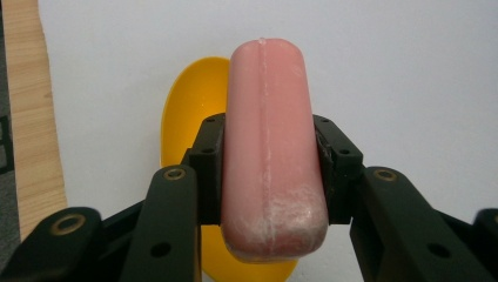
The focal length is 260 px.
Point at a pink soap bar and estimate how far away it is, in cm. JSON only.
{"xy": [274, 206], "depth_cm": 7.3}
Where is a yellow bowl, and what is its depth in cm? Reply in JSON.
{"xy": [196, 101], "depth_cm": 15.7}
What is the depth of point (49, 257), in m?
0.049
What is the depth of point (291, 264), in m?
0.119
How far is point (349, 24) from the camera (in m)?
0.243
